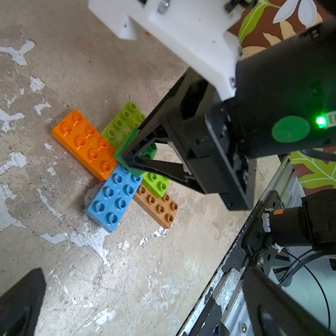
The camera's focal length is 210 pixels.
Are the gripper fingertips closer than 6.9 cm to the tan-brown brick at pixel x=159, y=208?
no

